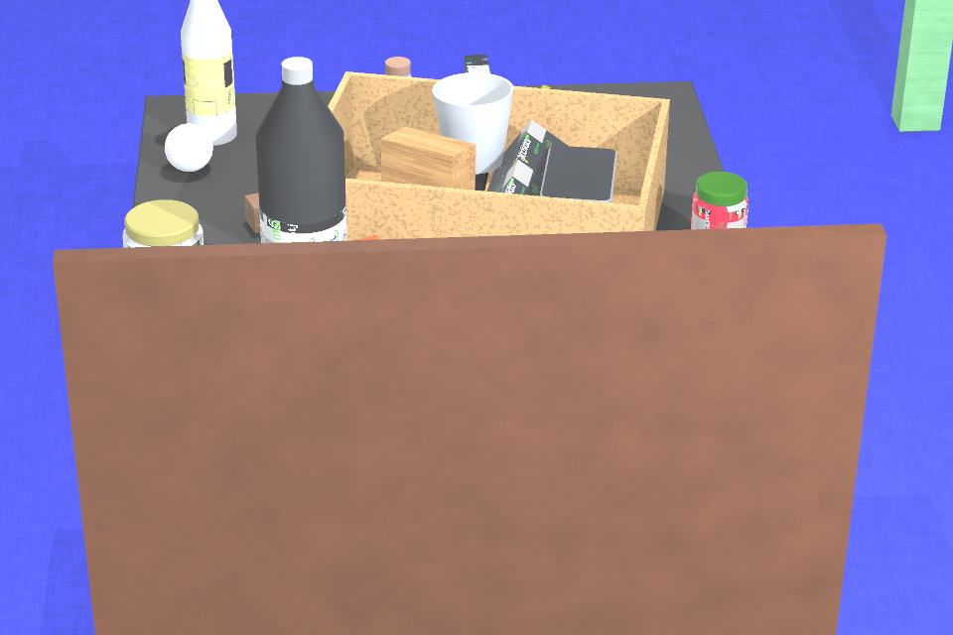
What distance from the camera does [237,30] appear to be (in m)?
4.654

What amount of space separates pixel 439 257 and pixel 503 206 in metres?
0.435

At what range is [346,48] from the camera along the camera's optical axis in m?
4.583

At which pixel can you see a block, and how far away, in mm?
(427,160), 2381 mm

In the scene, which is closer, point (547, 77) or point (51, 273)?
point (51, 273)

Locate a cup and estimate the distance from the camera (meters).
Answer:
(476, 114), 2.400 meters

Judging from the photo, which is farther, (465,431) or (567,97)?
(567,97)

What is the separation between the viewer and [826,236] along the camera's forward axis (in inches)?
74.08

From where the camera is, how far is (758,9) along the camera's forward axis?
15.634 feet

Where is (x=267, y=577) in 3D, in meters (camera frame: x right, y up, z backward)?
(-0.197, -0.246, -2.037)

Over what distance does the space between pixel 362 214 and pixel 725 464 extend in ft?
1.755

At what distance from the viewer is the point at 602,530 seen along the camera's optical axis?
2.037 m

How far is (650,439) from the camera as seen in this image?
1.984 metres

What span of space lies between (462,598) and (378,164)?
0.690m

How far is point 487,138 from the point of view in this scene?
2424mm

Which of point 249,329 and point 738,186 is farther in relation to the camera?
point 738,186

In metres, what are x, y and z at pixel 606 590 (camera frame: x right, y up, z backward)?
(0.124, -0.263, -2.077)

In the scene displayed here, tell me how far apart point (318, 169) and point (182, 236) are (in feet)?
0.674

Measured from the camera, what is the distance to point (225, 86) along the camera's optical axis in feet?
8.514
